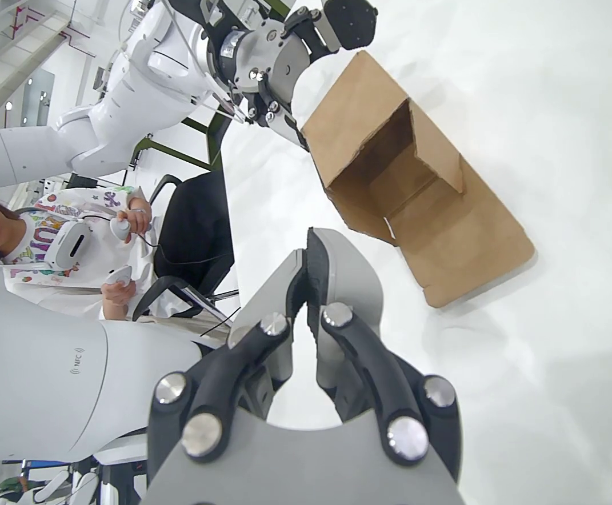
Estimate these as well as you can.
Q: Q: distance between point (526, 101) and point (438, 68)? Answer in inches. Just the number.
A: 3.8
Q: Please tell me the depth of point (358, 324) as seen from the camera. Answer in inches. Just the number.
A: 3.2
Q: How far back from the lens is point (438, 68)? Answer in inches. Just the number.
A: 9.4
Q: Determine the distance from point (448, 334) to point (65, 17). Answer in inches. Just the number.
A: 310.6
Q: Given 6 inches, is point (38, 433) nearer the camera than that?
A: nope
